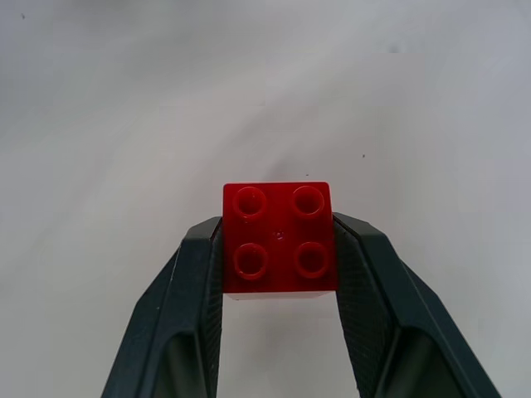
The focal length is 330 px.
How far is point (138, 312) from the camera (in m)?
0.062
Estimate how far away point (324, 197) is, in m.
0.091
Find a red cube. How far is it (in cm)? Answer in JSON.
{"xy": [279, 245], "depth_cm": 8.8}
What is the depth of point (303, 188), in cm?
9.1
